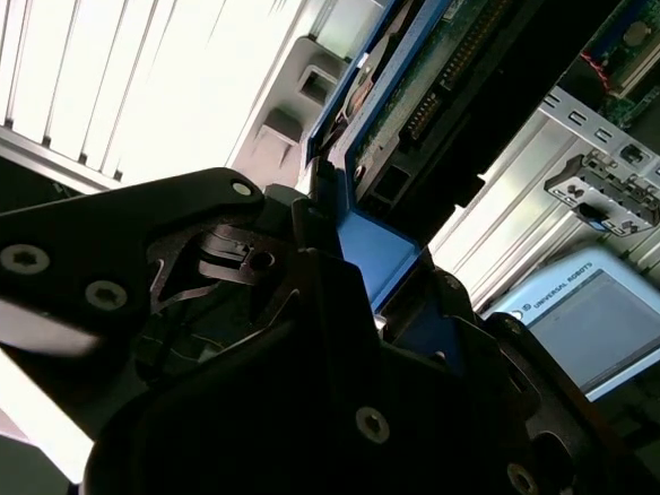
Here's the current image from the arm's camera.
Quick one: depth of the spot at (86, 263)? 0.071 m.
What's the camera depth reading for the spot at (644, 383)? 1.814 m.
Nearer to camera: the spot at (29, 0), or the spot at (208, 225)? The spot at (208, 225).
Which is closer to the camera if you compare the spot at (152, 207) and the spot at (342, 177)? The spot at (152, 207).
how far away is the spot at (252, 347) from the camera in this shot 0.078 m.
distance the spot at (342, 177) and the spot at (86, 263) 0.091 m.
